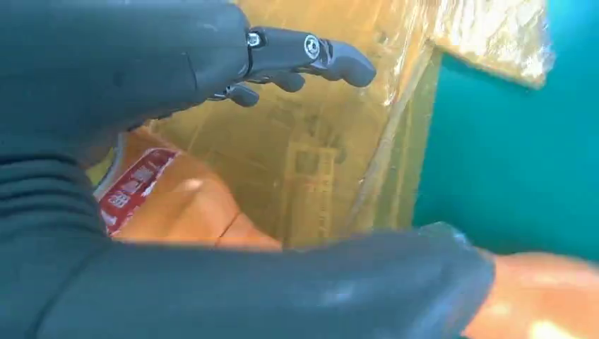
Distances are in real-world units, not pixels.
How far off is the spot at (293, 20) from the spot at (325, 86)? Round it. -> Approximately 7 cm.
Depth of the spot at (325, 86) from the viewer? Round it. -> Approximately 22 cm.
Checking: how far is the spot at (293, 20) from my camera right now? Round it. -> Approximately 25 cm.
